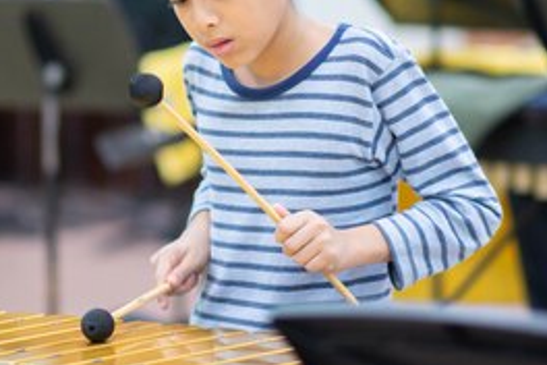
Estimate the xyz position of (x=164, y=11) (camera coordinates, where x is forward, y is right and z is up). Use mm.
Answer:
(14814, -475, 747)

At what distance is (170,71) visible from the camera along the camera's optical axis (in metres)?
10.4

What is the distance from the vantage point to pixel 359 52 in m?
5.17

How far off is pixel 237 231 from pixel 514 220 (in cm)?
474

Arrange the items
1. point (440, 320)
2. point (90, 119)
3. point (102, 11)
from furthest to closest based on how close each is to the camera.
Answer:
point (90, 119) → point (102, 11) → point (440, 320)

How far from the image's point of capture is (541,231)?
396 inches

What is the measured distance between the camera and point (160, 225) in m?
15.6

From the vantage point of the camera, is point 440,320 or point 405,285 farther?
point 405,285

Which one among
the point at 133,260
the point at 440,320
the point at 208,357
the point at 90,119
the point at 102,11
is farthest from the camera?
the point at 90,119

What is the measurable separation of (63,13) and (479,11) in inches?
93.1

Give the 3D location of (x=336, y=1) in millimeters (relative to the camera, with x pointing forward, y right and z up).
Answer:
(16063, 299, 859)

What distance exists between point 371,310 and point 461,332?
0.13 metres

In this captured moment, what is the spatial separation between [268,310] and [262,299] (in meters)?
0.02

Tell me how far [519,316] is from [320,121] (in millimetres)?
2088

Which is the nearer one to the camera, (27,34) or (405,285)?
(405,285)

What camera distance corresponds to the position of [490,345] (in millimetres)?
3131

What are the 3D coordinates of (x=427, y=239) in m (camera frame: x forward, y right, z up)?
(4.93, 0.22, -0.08)

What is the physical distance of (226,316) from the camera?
528 centimetres

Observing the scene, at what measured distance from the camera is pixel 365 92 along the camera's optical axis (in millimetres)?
5157

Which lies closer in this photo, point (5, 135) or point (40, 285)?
point (40, 285)

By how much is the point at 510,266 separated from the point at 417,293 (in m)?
0.37

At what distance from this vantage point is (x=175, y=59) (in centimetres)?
1076

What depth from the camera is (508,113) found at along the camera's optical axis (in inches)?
363
